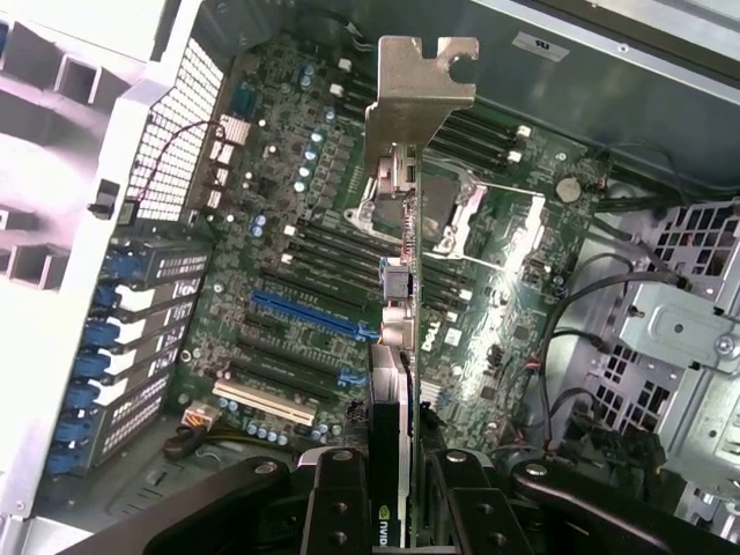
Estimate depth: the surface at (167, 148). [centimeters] 27.3 centimeters from the camera.
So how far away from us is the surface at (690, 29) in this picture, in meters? Around 0.378 meters.
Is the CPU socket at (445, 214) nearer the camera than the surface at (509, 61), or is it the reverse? The surface at (509, 61), I think.
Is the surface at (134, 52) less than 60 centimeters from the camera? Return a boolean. true
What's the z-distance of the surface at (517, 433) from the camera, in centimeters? Maybe 38.8 centimeters.
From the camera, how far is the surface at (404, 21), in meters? It's about 0.281 meters away.
